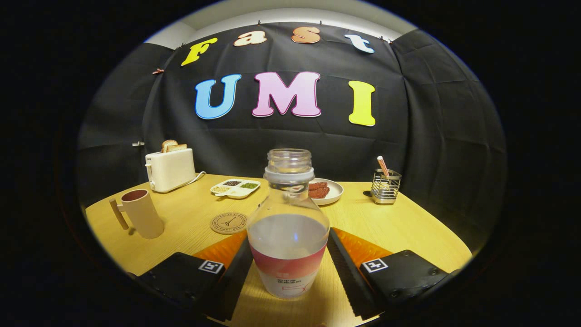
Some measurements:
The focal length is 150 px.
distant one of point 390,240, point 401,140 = Point 401,140.
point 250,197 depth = 403 mm.
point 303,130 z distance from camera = 678 mm.
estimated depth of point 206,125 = 685 mm.
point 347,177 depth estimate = 724 mm.
